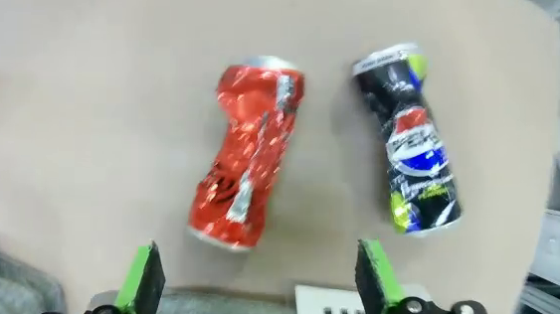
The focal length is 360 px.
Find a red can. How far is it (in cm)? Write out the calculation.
Pixel: (247, 167)
Opposite edges: (215, 244), (270, 56)
Size in the image = sqrt((270 - 215)^2 + (244 - 56)^2) = 196 px
True size: about 12.5 cm
Depth = focal length * true size / size in the image = 360 * 12.5 / 196 = 23.0 cm
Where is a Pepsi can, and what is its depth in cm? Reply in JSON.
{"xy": [409, 151], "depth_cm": 23.1}
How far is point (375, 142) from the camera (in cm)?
27.2
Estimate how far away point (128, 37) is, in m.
0.267
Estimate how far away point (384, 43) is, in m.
0.269
